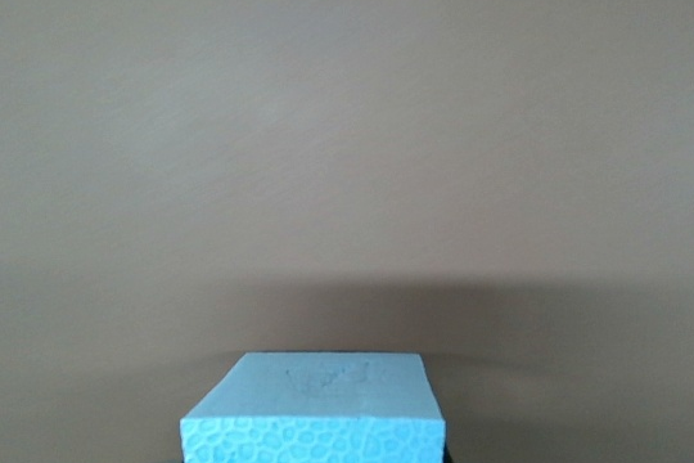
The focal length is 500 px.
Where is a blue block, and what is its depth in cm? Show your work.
Position in the image: (312, 452)
Opposite edges: (184, 457), (441, 457)
Apparent size = 441 - 184 = 257 px
Physical size: about 6.0 cm
Distance from the camera = focal length * physical size / apparent size = 500 * 6.0 / 257 = 11.7 cm
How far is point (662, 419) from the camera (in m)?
0.179
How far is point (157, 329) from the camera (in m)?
0.177
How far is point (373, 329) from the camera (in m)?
0.177
